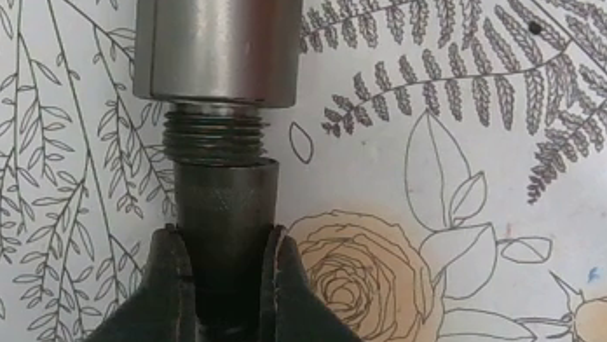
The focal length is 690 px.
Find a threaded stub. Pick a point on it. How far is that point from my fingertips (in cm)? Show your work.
Where the fingertips would meet: pixel (234, 253), depth: about 14.9 cm
Threaded stub: pixel (203, 135), depth: about 12.8 cm
Forward = object depth - fingertip depth = 12.8 - 14.9 = -2.1 cm
Right of the fingertips: about -0.6 cm
Down from the fingertips: about -2.5 cm
Straight-line distance = sqrt(forward^2 + right^2 + down^2) = sqrt((-2.1)^2 + (-0.6)^2 + (-2.5)^2) = 3.3 cm
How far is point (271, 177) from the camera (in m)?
0.134
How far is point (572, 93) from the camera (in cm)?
14.1
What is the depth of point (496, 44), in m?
0.144
